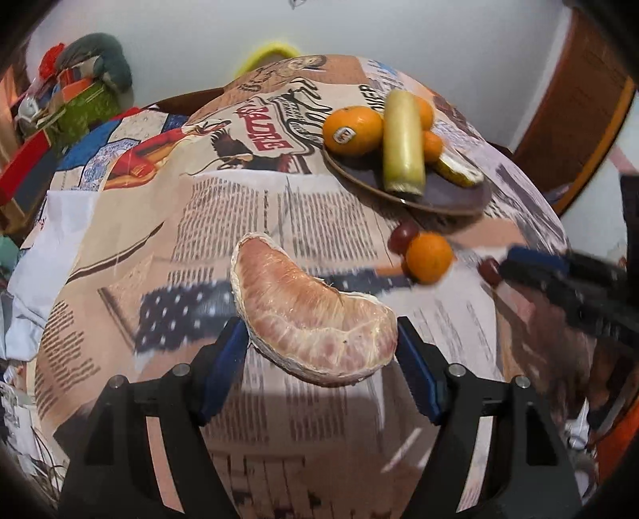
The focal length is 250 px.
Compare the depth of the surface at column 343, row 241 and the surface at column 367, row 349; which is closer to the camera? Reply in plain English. In the depth comparison of the surface at column 343, row 241 and the surface at column 367, row 349, the closer one is the surface at column 367, row 349.
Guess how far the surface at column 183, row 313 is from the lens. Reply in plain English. The camera is separated from the surface at column 183, row 313 by 12.5 cm.
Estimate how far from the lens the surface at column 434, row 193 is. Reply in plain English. The surface at column 434, row 193 sits 22.4 cm from the camera.
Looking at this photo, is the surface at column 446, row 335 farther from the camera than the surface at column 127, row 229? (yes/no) No
